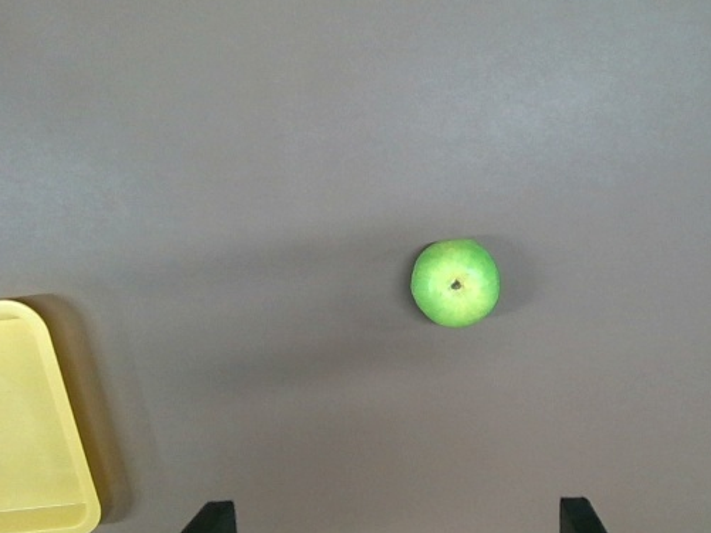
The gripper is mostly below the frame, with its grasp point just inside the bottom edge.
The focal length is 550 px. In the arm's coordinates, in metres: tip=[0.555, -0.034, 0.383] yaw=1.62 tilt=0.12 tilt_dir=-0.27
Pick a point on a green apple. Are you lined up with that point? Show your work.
Green apple: at (454, 285)
Going straight down, the gripper lands at: (433, 293)
Offset right in the picture ~ 0.018 m
Offset up in the picture ~ 0.006 m
Picture right, in the arm's axes = (cos(yaw), sin(yaw)) = (cos(1.62), sin(1.62)) = (-0.049, 0.999)
Picture up, in the arm's axes = (-sin(yaw), cos(yaw)) = (-0.999, -0.049)
Move = offset right * picture right + offset up * picture up = 0.018 * (-0.049, 0.999) + 0.006 * (-0.999, -0.049) = (-0.007, 0.018) m
New position = tip + move = (0.555, -0.034) + (-0.007, 0.018) = (0.548, -0.016) m
Length of the move = sqrt((-0.007)**2 + 0.018**2) = 0.019 m
Lined up (within 0.02 m)? 0.019 < 0.02, so yes
